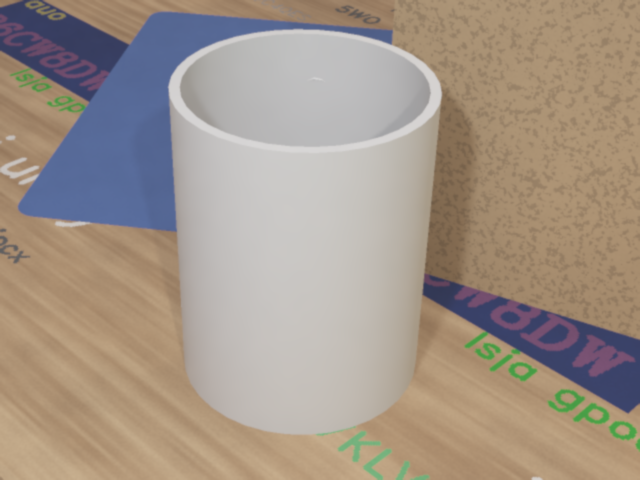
width of the mug in scene (cm) = 7.2
the mug major axis length (cm) = 12.3
the mug depth from viewpoint (cm) = 29.0
